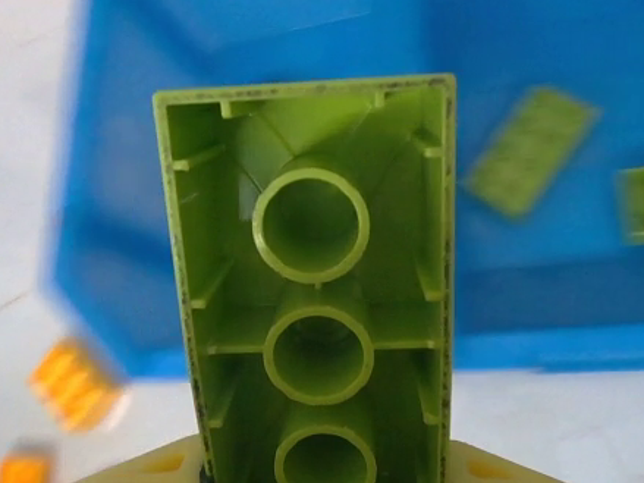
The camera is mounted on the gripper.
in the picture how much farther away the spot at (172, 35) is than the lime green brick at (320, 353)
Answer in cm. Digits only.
26
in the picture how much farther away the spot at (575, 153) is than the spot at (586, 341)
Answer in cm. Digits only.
7
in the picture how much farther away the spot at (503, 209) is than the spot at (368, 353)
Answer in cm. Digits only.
22
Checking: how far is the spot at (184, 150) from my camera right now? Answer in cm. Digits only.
7
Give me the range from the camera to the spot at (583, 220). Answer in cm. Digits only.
29
